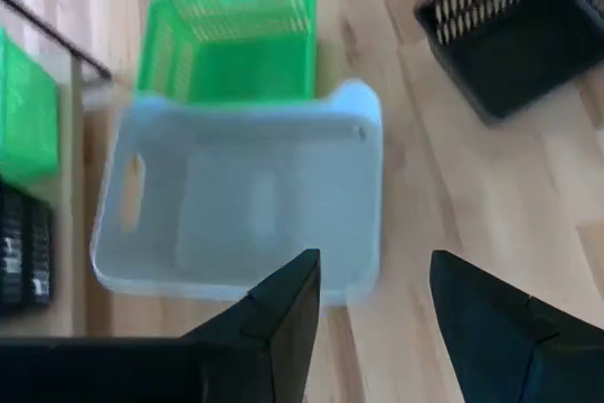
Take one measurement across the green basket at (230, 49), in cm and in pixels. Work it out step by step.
Physical span: about 14.8 cm
Edges: (142, 52), (314, 52)
Span in pixels = 314 - 142 = 172 px
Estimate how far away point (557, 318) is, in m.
0.065
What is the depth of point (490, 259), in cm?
27.4
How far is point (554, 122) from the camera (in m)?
0.288
